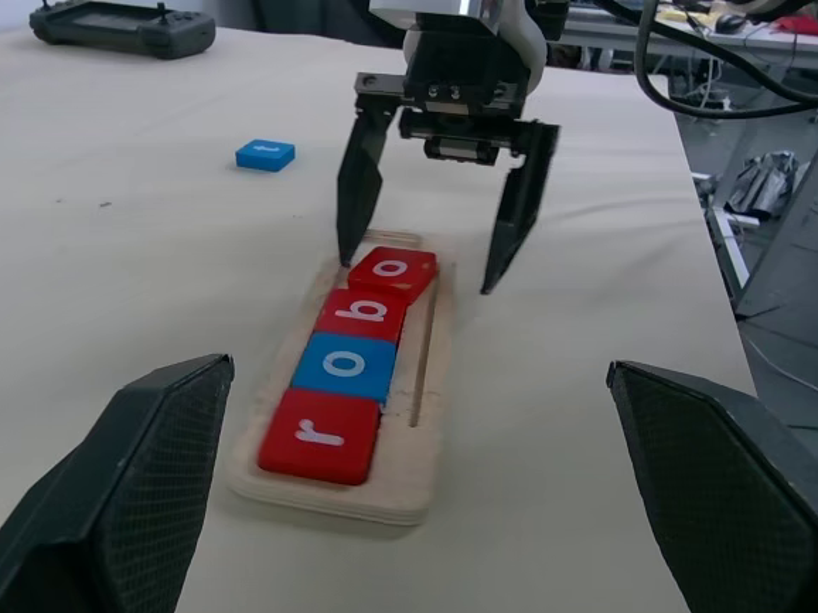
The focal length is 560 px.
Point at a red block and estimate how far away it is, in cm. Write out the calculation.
Position in the image: (321, 432)
Endpoints: (269, 426), (373, 445)
Size in the image = √((373 - 269)² + (445 - 426)²) = 106 px
True size ≈ 3.4 cm
Depth = focal length · true size / size in the image = 560 · 3.4 / 106 = 18.0 cm
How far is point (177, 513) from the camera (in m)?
0.076
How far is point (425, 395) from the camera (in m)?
0.203
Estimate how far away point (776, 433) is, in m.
0.067
